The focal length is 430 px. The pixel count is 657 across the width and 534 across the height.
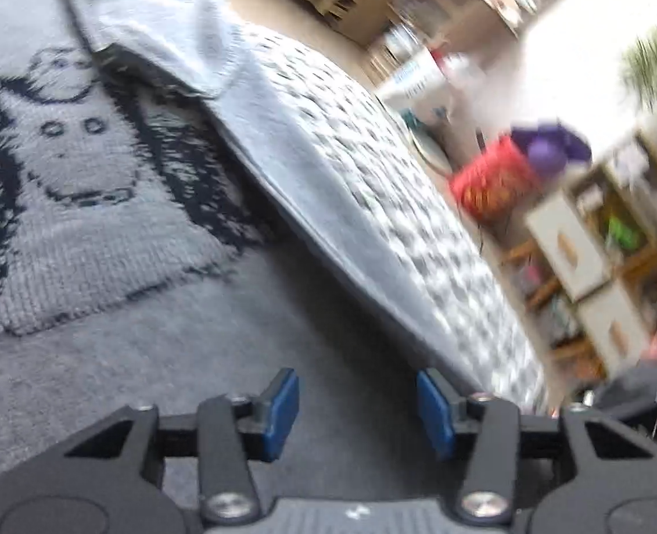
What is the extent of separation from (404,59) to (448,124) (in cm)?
38.0

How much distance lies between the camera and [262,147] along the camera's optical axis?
9.96 inches

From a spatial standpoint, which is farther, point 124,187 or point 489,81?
point 489,81

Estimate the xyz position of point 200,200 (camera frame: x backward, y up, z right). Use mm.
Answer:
(-204, 32, -63)

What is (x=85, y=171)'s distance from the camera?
0.164 m

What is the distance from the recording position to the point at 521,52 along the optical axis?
1.750 m

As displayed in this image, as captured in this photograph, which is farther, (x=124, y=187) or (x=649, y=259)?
(x=649, y=259)

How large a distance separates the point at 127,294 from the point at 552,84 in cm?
201.2

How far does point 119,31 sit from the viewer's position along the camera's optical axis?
0.750 feet

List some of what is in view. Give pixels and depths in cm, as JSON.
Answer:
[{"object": "grey-blue knitted sweater", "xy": [42, 169], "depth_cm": 14.9}]

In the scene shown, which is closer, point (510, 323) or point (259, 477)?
point (259, 477)

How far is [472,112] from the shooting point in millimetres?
1917

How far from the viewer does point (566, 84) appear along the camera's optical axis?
159.5cm

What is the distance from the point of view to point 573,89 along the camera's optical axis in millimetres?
1570

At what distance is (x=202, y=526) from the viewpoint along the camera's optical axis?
0.053 meters

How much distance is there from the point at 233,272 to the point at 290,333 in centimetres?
3.8

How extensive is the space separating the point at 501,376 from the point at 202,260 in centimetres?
24.3

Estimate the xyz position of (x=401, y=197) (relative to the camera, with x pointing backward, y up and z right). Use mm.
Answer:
(-367, 59, 62)
